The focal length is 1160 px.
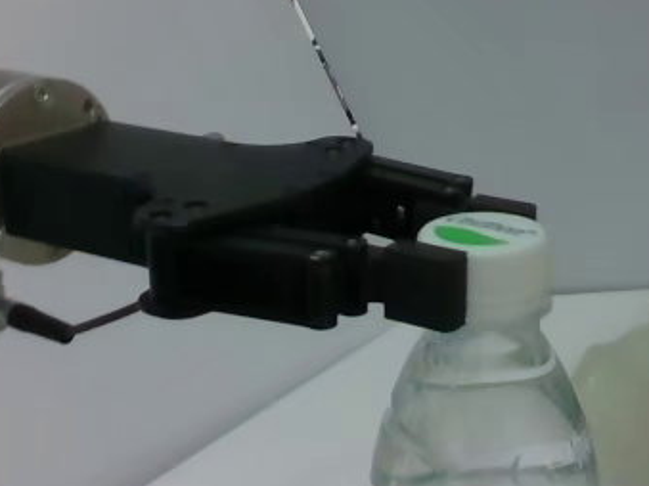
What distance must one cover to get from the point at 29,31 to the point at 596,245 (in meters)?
0.442

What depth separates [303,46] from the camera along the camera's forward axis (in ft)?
3.172

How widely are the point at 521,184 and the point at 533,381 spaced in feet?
1.648

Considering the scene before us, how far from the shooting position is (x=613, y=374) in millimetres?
506

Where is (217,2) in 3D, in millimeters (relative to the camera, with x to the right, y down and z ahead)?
(-86, -194, 937)

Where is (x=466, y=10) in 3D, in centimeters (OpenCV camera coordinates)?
(9.6, -15.8, 77.6)

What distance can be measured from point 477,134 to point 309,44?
0.204m

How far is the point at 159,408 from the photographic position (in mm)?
904

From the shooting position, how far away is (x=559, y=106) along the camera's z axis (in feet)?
2.434

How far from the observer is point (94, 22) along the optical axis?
89.5cm

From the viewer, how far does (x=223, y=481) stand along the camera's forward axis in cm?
80.4

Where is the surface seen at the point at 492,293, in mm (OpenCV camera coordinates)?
(46, 14, 313)

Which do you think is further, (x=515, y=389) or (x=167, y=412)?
(x=167, y=412)

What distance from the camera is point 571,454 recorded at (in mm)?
329

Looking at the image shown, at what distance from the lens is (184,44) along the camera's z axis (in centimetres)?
92.4

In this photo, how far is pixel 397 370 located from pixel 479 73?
226 mm

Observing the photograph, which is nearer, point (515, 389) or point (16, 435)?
point (515, 389)

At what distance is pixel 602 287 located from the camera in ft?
2.604

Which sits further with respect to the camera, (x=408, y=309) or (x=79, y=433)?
(x=79, y=433)

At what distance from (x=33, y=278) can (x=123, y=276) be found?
0.065 meters

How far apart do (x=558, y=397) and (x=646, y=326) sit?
0.208 metres
